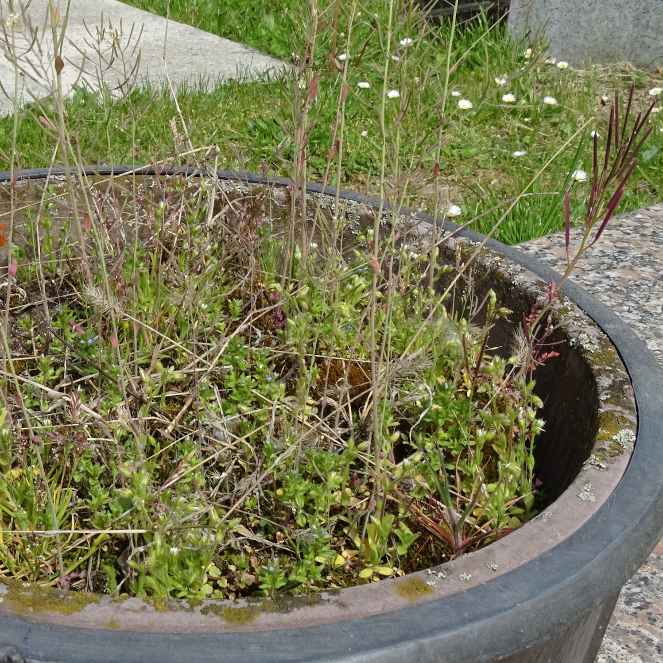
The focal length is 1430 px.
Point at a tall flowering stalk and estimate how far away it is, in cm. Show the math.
Pixel: (595, 210)
Endpoints: (524, 363), (632, 85)
Size in the image = sqrt((632 - 524)**2 + (363 - 85)**2) = 298 px
Real size ~ 15.5 cm
Distance = focal length * real size / size in the image = 1430 * 15.5 / 298 = 74.4 cm
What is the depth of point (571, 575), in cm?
61.0
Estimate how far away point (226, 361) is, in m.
0.828
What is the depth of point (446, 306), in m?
0.918
